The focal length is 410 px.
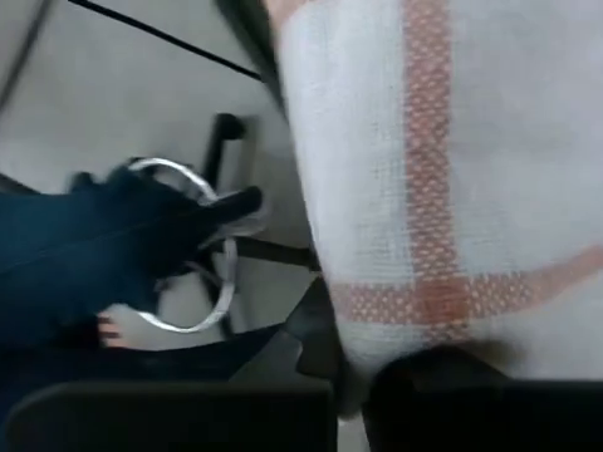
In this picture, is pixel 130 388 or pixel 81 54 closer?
pixel 130 388

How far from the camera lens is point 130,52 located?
1.329 metres

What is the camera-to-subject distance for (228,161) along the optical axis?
1.175 meters

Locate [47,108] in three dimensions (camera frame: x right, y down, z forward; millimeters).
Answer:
(-1036, -479, 1665)

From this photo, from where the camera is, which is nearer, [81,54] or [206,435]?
[206,435]

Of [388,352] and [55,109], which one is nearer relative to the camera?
[388,352]

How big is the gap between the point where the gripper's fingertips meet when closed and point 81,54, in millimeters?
1713

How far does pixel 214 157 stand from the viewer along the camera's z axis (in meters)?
1.118

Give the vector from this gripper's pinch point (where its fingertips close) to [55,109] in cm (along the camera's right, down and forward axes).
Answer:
(-99.2, -48.3, 152.3)

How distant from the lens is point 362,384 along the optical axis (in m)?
0.077

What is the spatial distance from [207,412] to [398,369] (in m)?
0.041

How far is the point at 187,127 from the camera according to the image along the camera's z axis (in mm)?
1244

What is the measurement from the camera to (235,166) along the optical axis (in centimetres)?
116.4

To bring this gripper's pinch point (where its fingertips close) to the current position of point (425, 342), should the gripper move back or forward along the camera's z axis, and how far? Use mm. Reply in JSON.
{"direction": "back", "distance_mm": 42}

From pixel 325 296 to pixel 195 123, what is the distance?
1225 mm

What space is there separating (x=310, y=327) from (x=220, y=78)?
46.33 inches

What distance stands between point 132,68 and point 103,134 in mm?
293

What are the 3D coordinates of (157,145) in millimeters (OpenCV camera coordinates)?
(-467, -264, 1334)

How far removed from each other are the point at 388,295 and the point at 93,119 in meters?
1.679

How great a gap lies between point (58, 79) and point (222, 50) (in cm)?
86.9

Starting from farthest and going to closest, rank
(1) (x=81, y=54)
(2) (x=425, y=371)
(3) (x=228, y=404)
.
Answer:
(1) (x=81, y=54) → (2) (x=425, y=371) → (3) (x=228, y=404)

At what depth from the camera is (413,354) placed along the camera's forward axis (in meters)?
0.066

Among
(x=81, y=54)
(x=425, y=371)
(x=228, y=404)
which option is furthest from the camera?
(x=81, y=54)

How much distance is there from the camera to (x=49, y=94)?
1.639 m

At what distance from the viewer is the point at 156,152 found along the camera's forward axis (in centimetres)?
134.4

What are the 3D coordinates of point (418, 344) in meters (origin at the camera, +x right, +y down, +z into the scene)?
(0.020, 0.020, 0.067)
